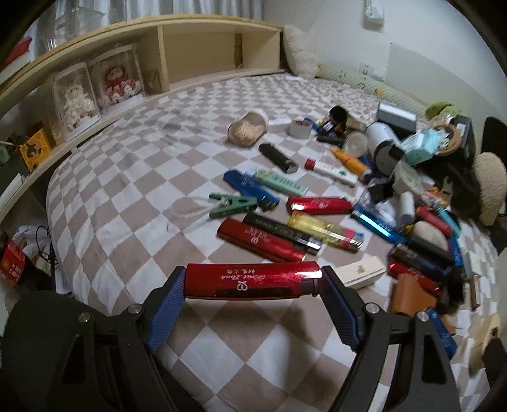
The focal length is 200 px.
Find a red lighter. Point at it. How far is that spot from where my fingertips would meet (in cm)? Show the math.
Where the fingertips would meet: at (251, 268), depth ≈ 13.1 cm
Red lighter: at (250, 280), depth ≈ 10.1 cm
Ahead = object depth - fingertip depth = 10.1 - 13.1 = -3.0 cm
Right of the fingertips ≈ 0.0 cm
Down from the fingertips ≈ -0.1 cm
Distance = √(ahead² + right² + down²) = √((-3.0)² + 0.0² + (-0.1)²) = 3.0 cm
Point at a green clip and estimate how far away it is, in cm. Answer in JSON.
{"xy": [234, 204], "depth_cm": 19.8}
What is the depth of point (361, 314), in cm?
6.3
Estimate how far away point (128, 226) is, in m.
0.18
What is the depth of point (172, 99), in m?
0.47
